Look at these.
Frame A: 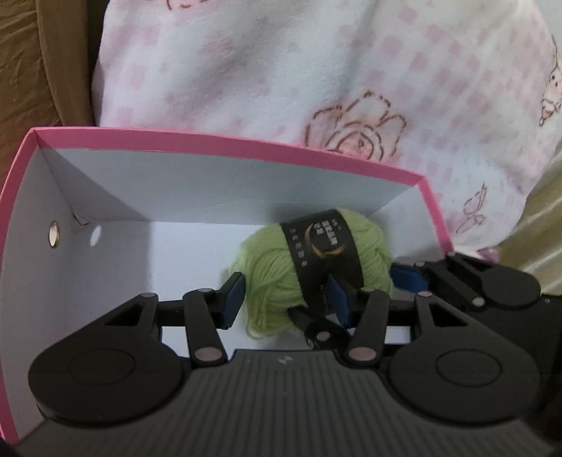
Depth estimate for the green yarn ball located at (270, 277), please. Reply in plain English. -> Maybe 13.6cm.
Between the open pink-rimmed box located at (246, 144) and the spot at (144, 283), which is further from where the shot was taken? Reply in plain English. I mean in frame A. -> I'd go with the spot at (144, 283).
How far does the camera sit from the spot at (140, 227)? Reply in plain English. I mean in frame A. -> It's 19.5cm away.
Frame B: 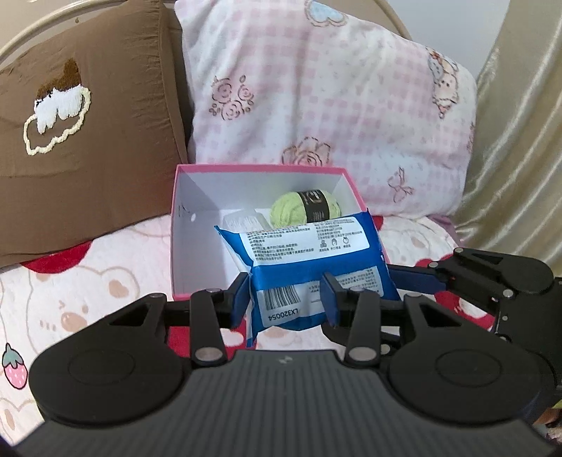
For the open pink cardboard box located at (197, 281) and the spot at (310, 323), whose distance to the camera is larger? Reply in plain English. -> The open pink cardboard box located at (197, 281) is deeper.
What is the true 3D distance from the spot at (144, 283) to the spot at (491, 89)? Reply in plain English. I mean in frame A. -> About 34.7cm apart.
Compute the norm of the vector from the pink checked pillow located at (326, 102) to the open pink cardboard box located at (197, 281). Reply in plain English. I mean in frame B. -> Somewhere around 35.0cm.
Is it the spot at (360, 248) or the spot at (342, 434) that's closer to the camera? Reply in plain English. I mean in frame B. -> The spot at (342, 434) is in front.
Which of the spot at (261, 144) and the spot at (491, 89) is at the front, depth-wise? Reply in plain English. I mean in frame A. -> the spot at (261, 144)
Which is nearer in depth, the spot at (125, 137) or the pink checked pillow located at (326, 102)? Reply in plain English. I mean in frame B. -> The spot at (125, 137) is nearer.
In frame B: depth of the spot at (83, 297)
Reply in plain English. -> Around 30.3cm.
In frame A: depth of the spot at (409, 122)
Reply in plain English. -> It's 18.8cm away.
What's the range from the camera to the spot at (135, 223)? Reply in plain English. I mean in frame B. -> About 40.1cm from the camera.
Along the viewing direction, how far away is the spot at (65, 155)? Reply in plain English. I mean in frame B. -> About 27.8cm.
